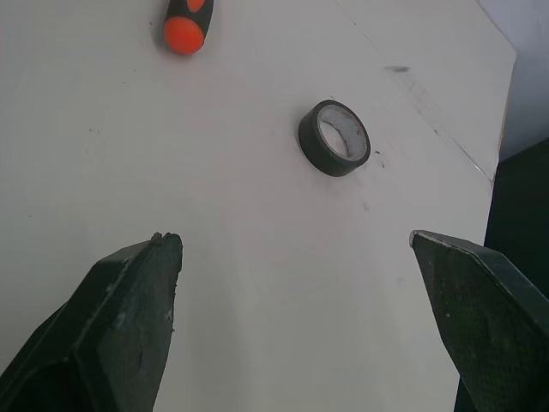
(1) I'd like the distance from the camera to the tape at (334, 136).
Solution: approximately 241 mm
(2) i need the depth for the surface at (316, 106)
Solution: approximately 224 mm
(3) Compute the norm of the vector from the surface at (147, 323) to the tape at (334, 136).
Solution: approximately 196 mm
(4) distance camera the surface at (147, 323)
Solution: approximately 72 mm
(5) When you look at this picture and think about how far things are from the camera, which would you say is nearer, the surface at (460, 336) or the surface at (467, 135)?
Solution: the surface at (460, 336)
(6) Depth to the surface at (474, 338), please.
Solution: approximately 70 mm
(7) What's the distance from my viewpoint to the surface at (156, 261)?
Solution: approximately 80 mm
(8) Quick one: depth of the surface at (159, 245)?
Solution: approximately 84 mm
